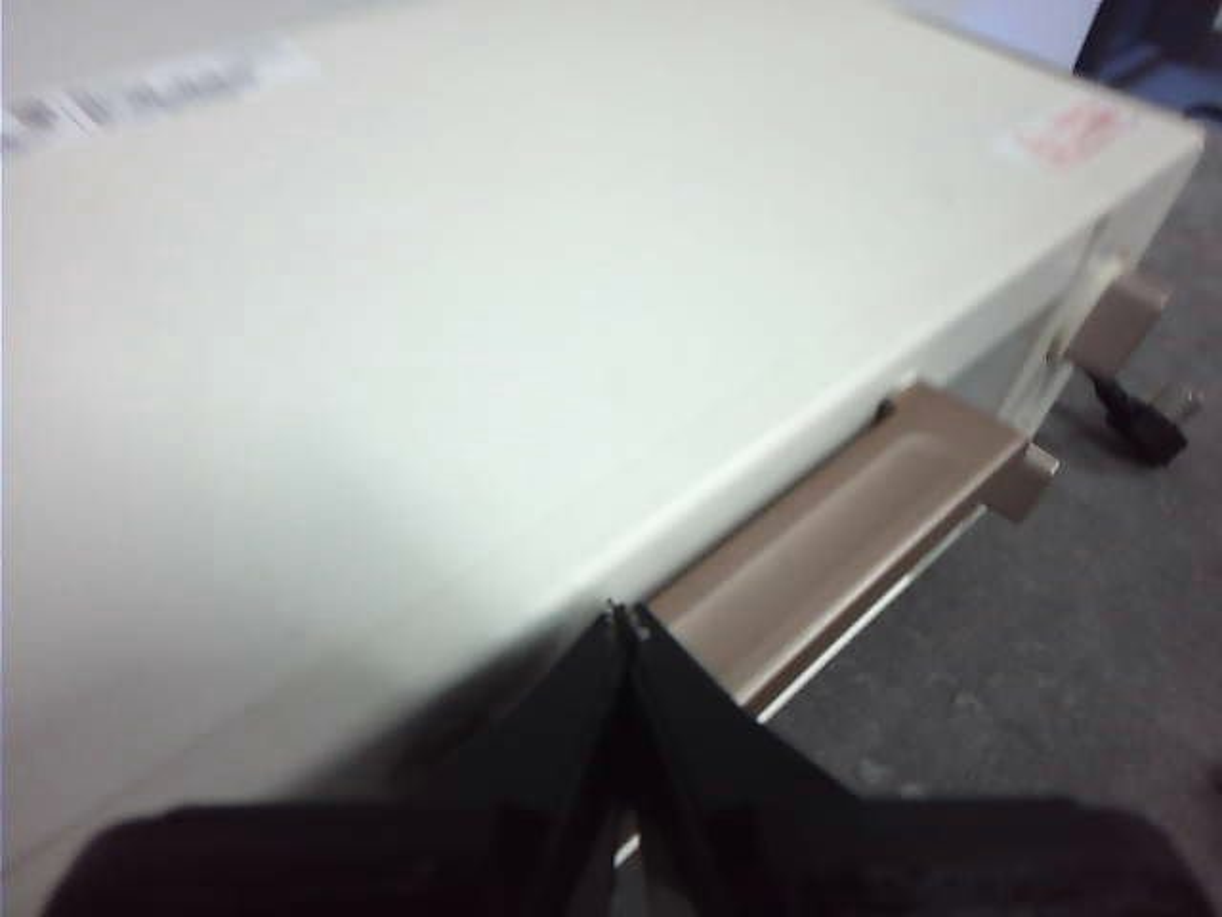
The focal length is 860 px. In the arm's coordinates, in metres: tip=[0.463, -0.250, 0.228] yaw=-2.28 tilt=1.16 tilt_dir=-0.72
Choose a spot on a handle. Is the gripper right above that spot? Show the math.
Handle: at (860, 526)
Going straight down, the gripper lands at: (631, 673)
Gap right in the picture ≈ 0.043 m
Gap up in the picture ≈ 0.041 m
Picture right, in the arm's axes = (cos(yaw), sin(yaw)) = (cos(-2.28), sin(-2.28)) = (-0.651, -0.759)
Picture up, in the arm's axes = (-sin(yaw), cos(yaw)) = (0.759, -0.651)
Move = gap right × picture right + gap up × picture up = 0.043 × (-0.651, -0.759) + 0.041 × (0.759, -0.651) = (0.003, -0.059) m
New position = tip + move = (0.463, -0.250) + (0.003, -0.059) = (0.466, -0.309) m
Distance to move = √(0.003² + (-0.059)²) = 0.059 m
Lined up (within 0.02 m)? 0.059 ≥ 0.02, so no
